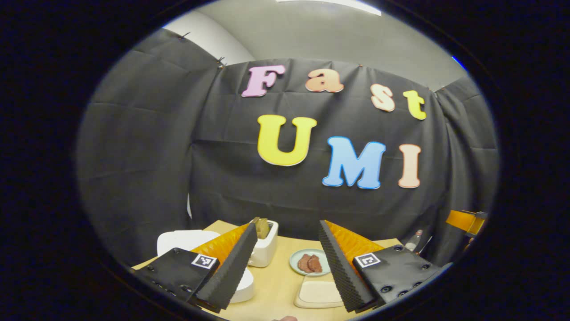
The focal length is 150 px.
The camera sees the white rectangular chopstick holder @ 266,245 at a depth of 45.6 cm.
From where the picture was taken, point 185,117 is about 79.1 cm away.
Of point 230,191 and point 275,225, the more remote from the camera is point 230,191.
